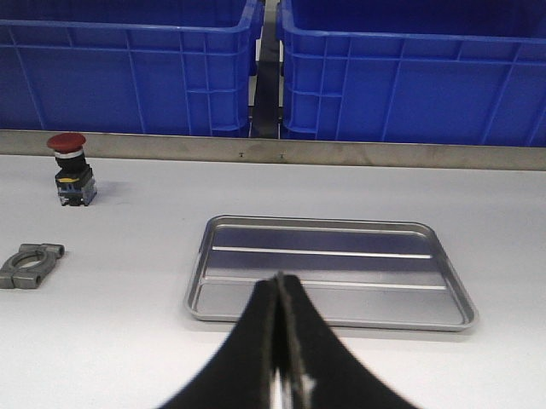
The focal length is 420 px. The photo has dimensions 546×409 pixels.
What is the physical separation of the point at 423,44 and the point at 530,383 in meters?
0.37

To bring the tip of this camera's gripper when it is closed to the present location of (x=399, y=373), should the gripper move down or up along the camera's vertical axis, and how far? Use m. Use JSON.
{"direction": "down", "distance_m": 0.095}

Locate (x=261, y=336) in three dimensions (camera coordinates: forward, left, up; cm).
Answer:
(8.3, 0.2, -2.8)

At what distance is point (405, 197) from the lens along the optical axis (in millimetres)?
521

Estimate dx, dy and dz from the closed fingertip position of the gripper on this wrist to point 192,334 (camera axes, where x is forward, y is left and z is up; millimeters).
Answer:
(210, 63, -76)

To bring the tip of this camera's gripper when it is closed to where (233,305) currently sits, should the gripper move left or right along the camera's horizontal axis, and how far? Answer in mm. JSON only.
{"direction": "left", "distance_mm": 34}

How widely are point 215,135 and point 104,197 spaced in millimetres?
171

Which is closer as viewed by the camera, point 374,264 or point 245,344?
point 245,344

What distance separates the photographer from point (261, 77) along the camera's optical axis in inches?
29.59

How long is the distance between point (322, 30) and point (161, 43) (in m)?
0.39

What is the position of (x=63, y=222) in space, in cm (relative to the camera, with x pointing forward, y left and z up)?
(45.4, 22.2, -3.0)

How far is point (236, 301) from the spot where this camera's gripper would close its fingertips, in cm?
24.7

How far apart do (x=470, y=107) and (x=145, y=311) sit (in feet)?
1.52

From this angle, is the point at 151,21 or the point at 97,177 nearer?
the point at 97,177

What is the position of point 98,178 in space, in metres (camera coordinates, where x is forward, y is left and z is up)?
(0.542, 0.221, 0.021)

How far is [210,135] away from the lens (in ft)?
1.93

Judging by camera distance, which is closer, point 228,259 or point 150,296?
point 150,296

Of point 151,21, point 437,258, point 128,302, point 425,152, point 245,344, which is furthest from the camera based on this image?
point 151,21

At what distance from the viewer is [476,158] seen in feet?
1.92

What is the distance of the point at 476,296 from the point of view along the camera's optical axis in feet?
1.22

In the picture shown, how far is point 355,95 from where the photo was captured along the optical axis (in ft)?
1.79

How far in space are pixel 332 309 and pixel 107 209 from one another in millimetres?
281

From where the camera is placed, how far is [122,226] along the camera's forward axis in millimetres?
451

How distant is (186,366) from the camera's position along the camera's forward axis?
0.30 metres

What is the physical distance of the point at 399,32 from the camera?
0.79m

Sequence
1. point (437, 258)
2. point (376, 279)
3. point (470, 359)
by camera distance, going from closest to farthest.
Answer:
point (470, 359) < point (376, 279) < point (437, 258)

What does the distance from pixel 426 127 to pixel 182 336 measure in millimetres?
422
